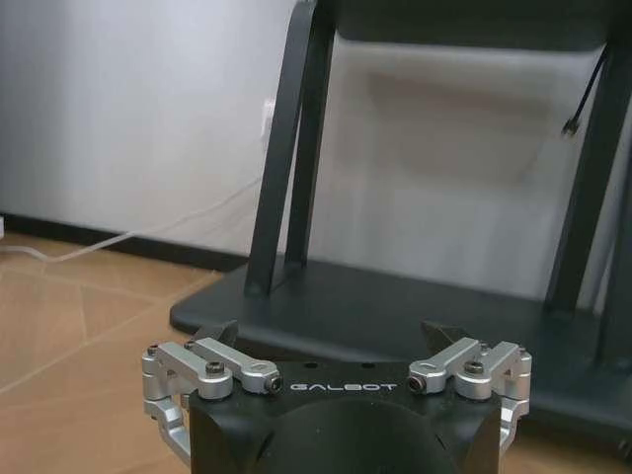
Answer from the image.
**Question:** Which is nearest the camera out of the spot at pixel (548,350) and the spot at pixel (392,48)?
**Answer:** The spot at pixel (548,350).

**Question:** Which is nearer in depth, the spot at pixel (532,256) or the spot at pixel (628,194)?
**Answer:** The spot at pixel (628,194).

**Question:** What's the camera's distance to the spot at pixel (404,178)?
**Answer:** Approximately 33.8 inches.

**Question:** Is the spot at pixel (22,371) out past 8 inches from the camera? True or false?
**Answer:** True.

**Question:** Compute the depth of the spot at pixel (129,130) in camera coordinates.
**Answer:** Approximately 39.1 inches.

**Question:** Any idea how far the spot at pixel (129,130) is from the spot at pixel (404,178)?
**Answer:** Approximately 27.7 inches.

